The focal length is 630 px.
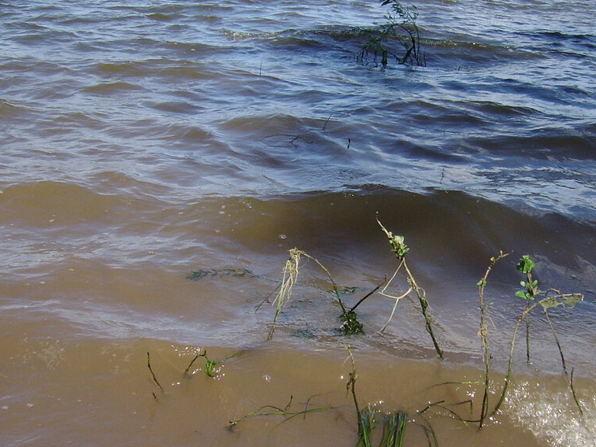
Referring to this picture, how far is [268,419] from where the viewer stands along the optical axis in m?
2.59

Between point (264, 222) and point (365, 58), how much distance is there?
6.73 metres

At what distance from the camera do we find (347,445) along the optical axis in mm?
2459

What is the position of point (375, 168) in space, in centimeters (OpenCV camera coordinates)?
(68, -49, 549)

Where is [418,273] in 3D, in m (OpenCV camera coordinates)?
(0.73, 0.30, 3.81)

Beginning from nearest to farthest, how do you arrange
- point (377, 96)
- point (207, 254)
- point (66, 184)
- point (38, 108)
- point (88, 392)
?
point (88, 392) → point (207, 254) → point (66, 184) → point (38, 108) → point (377, 96)

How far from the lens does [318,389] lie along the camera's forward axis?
278 cm

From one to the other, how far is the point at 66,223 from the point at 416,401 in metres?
2.68

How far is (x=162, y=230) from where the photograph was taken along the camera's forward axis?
166 inches

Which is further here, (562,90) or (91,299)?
(562,90)

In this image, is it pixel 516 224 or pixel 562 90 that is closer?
pixel 516 224

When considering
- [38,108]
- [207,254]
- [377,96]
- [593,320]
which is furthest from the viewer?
[377,96]

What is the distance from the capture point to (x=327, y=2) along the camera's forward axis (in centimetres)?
1781

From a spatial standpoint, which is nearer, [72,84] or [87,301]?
[87,301]

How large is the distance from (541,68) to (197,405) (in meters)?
9.28

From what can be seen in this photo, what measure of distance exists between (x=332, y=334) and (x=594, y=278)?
1.78m

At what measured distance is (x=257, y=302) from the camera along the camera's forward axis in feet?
11.3

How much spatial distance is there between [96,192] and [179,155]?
1063mm

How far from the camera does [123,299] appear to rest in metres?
3.43

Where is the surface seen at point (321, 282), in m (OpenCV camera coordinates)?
(0.14, 0.34, 3.69)

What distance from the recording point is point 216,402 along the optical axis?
105 inches

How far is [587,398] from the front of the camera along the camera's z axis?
2707 mm

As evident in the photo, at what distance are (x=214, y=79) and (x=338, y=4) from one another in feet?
33.7
